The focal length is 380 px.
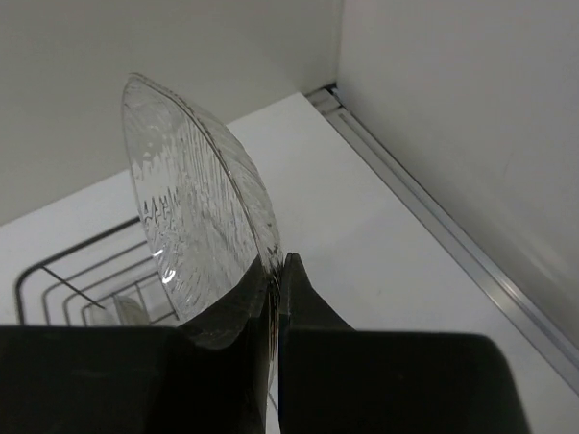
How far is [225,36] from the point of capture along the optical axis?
1.714 feet

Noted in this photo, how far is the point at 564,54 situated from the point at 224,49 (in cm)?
40.8

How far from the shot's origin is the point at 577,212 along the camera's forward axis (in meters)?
0.391

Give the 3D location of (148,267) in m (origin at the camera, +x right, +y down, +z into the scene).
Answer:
(-0.191, 0.068, 0.512)

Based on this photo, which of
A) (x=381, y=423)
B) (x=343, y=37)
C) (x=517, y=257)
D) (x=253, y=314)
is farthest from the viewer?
(x=343, y=37)

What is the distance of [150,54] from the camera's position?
1.595 feet

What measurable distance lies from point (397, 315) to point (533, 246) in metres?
0.193

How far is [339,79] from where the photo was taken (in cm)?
69.2

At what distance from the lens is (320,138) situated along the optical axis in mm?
617

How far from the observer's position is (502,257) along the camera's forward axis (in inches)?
20.28

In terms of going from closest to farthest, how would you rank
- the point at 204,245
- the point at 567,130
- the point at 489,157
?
1. the point at 204,245
2. the point at 567,130
3. the point at 489,157

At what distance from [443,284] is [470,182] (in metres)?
0.148

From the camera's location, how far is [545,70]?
1.155 feet

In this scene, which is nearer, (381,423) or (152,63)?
(381,423)

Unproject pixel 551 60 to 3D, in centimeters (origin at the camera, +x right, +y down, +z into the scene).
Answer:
(24.4, -14.5, 34.2)

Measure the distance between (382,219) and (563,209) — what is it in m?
0.211

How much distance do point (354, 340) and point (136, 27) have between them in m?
0.521

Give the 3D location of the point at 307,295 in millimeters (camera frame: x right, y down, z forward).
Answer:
(5, 20, 99)

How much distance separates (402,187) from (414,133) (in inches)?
3.30

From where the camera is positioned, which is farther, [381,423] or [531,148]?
[531,148]

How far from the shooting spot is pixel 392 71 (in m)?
0.551

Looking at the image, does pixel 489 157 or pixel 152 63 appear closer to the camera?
pixel 489 157

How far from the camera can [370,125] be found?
659mm
